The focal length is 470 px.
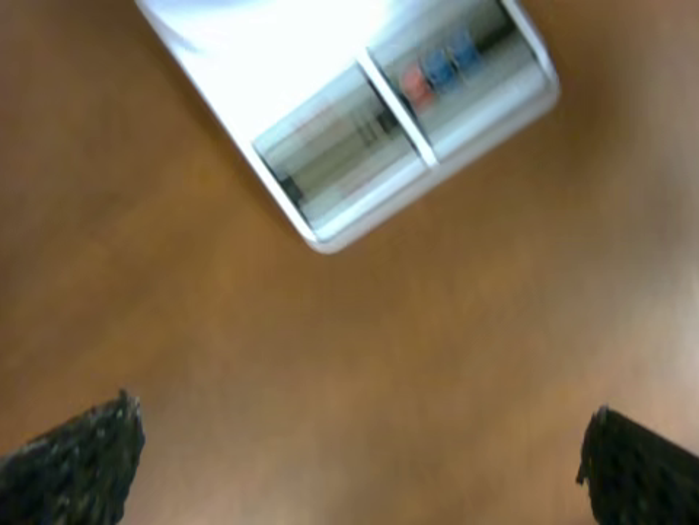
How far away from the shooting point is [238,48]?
0.230 metres

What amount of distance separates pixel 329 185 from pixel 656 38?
18.6 cm

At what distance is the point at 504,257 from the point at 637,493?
17.6 cm

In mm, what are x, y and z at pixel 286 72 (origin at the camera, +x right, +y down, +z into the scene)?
(-32, -95, 238)

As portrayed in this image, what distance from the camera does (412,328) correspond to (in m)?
0.253

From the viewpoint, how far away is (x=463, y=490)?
0.820 ft

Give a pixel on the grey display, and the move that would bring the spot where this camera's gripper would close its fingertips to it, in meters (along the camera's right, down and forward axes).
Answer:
(342,146), offset (-0.006, -0.092, 0.145)

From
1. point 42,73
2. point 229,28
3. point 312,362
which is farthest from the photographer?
point 42,73

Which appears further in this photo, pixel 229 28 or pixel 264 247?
pixel 264 247

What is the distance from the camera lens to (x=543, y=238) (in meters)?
0.244

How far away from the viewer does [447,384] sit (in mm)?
251

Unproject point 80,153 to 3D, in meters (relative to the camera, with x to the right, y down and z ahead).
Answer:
(-0.155, -0.063, 0.279)

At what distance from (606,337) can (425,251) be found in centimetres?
10.4

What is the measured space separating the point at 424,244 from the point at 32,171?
232mm

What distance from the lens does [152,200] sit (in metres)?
0.273

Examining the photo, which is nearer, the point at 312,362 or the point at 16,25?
the point at 312,362

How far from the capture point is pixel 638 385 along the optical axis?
238 millimetres

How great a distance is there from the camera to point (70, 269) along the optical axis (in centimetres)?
28.0
